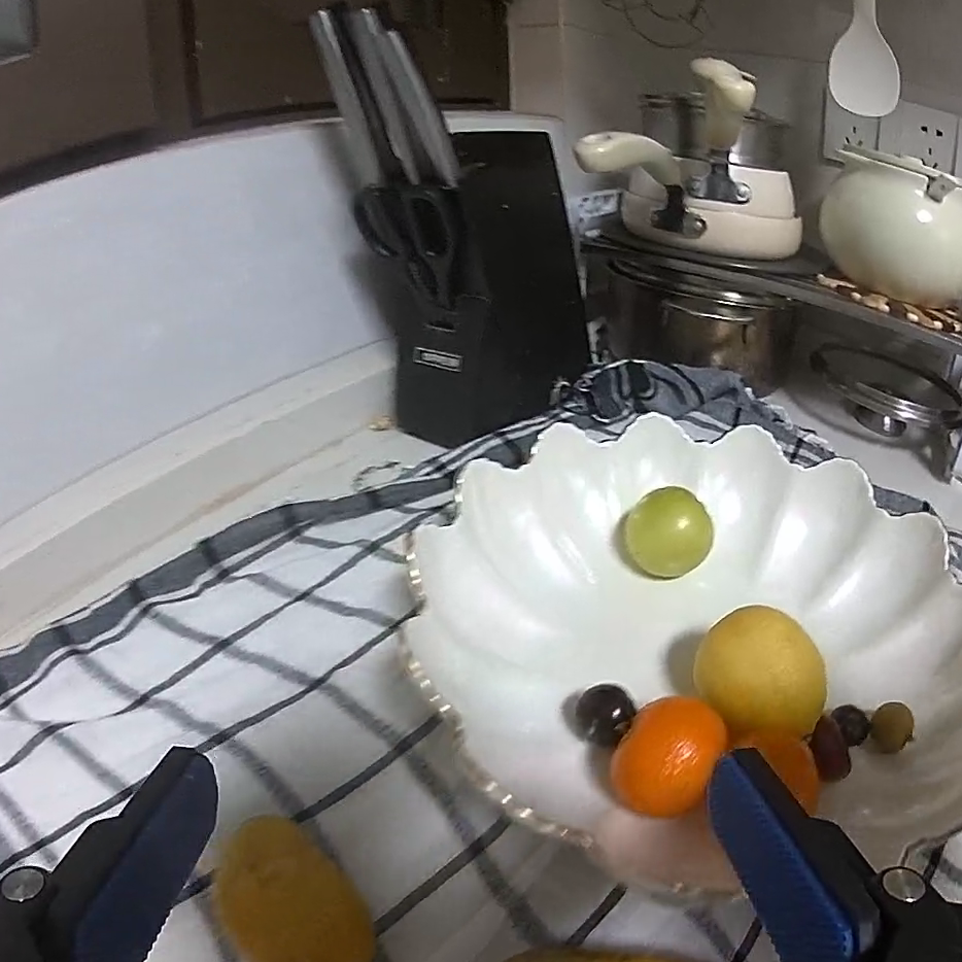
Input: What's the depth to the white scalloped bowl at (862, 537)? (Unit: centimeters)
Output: 30.8 cm
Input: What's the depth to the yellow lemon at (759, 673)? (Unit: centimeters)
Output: 22.9 cm
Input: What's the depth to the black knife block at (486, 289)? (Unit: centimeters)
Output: 39.0 cm
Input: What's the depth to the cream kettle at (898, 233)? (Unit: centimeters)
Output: 37.2 cm
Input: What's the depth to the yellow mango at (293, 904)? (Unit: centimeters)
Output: 18.5 cm
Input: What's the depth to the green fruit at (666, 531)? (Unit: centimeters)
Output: 31.9 cm
